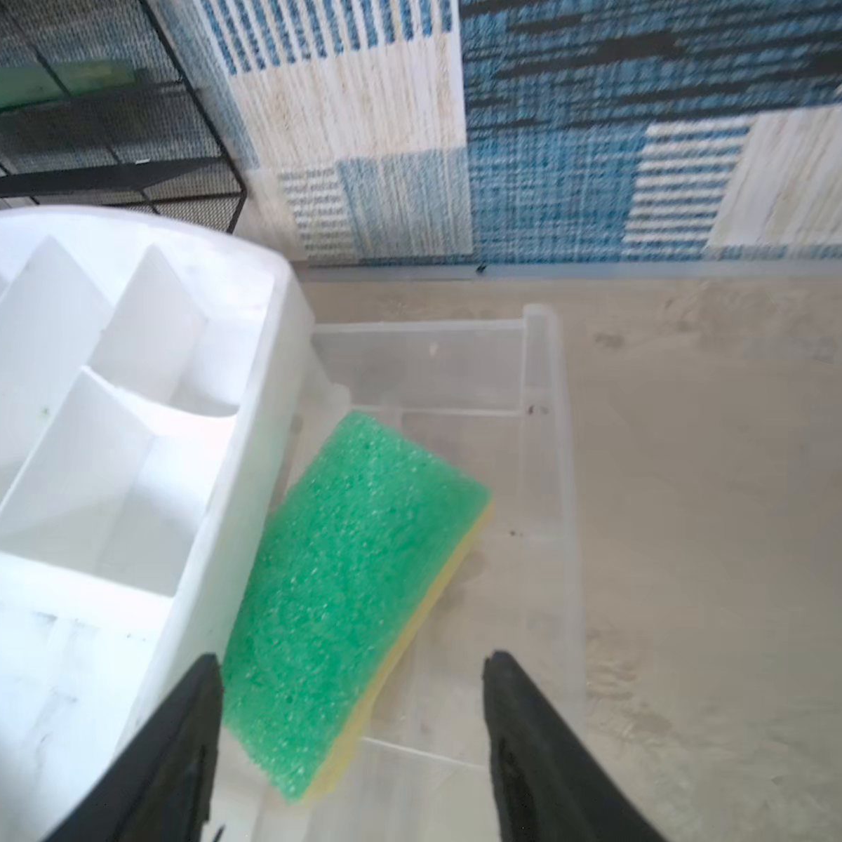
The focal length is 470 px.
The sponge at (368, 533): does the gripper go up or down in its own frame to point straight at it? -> down
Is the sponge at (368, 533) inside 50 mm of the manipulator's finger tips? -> no
